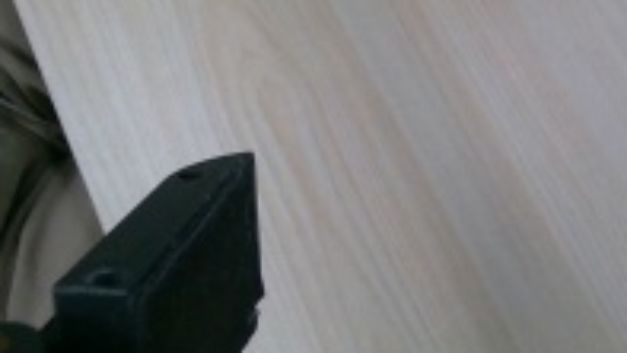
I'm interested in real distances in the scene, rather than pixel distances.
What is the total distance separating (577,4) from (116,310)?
0.217 m

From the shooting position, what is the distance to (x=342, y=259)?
0.233m

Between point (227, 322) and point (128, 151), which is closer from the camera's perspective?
point (227, 322)

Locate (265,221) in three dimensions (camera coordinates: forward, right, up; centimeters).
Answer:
(24.1, -1.5, -1.5)

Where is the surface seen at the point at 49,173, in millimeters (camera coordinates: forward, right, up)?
(374, -130, 2)

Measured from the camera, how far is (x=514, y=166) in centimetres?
22.9

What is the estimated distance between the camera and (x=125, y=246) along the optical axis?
77 millimetres

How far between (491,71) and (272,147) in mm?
82

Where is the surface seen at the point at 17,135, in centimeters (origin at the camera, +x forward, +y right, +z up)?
(37.1, -14.4, 2.1)

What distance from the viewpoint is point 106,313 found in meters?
0.070

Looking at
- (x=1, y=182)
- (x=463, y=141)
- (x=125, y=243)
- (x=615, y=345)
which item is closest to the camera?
(x=125, y=243)

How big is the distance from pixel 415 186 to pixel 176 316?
0.166m

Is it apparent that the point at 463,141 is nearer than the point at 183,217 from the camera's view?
No

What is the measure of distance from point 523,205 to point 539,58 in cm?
5.4

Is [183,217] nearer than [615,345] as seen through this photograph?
Yes

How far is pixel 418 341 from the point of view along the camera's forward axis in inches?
8.78

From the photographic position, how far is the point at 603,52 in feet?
0.763

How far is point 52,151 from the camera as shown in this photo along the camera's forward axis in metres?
0.383

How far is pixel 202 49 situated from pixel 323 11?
0.150ft

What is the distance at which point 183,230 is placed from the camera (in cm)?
8.1

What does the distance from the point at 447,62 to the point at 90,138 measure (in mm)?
128

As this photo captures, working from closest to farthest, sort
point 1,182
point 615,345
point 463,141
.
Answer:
1. point 615,345
2. point 463,141
3. point 1,182

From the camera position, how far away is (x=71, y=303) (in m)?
0.070
